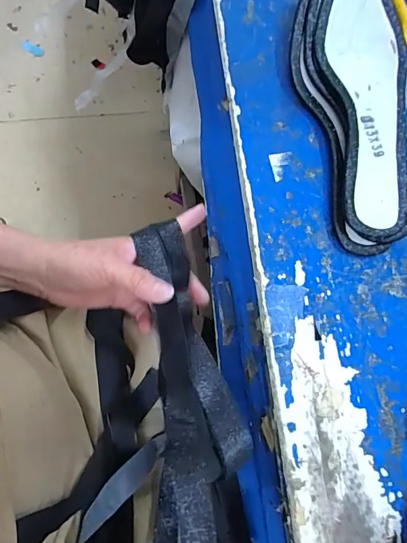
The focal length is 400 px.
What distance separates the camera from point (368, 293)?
33.1 centimetres

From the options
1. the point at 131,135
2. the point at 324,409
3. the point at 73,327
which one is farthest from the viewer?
the point at 131,135

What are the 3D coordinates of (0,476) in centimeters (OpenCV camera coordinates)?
(-11.0, 11.1, 21.0)

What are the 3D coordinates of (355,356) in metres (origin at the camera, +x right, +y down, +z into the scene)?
(0.117, 0.066, 0.318)

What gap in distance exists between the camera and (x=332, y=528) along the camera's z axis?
0.29 metres

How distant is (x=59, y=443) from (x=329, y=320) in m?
0.25

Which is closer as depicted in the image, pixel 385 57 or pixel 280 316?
pixel 280 316

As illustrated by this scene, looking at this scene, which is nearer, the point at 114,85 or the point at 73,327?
the point at 73,327

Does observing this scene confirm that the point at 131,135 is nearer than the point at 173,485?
No

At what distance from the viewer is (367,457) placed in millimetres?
301

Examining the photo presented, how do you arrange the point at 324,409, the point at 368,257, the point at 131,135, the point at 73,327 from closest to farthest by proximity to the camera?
the point at 324,409
the point at 368,257
the point at 73,327
the point at 131,135

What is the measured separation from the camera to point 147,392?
409 mm

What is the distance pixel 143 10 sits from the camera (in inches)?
19.52

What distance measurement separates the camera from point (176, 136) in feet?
2.05

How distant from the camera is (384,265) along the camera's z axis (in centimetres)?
33.8

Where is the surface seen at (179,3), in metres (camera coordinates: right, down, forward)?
(-0.028, -0.313, 0.457)

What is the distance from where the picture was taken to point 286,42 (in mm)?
382

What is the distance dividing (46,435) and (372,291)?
0.950 feet

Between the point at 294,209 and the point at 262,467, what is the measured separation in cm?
21.9

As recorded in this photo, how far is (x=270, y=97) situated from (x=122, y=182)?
754 mm

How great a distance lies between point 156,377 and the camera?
0.41 m

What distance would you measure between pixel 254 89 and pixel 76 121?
0.85m

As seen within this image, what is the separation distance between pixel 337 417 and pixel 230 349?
123 millimetres
